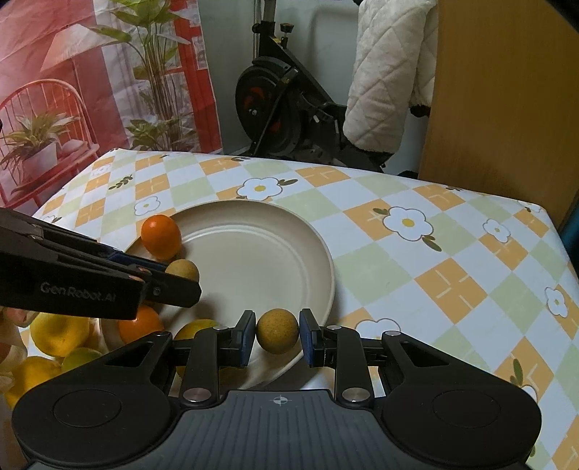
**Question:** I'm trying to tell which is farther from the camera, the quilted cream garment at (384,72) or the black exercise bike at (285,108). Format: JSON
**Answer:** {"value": "black exercise bike"}

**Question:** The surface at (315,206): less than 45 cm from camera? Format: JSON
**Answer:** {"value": true}

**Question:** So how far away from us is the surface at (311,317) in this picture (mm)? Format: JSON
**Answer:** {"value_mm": 127}

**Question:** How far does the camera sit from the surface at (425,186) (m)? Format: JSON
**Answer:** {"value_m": 0.314}

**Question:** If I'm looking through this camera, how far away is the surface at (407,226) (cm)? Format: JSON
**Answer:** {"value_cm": 26.1}

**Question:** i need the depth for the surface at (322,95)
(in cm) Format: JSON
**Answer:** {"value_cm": 87.1}

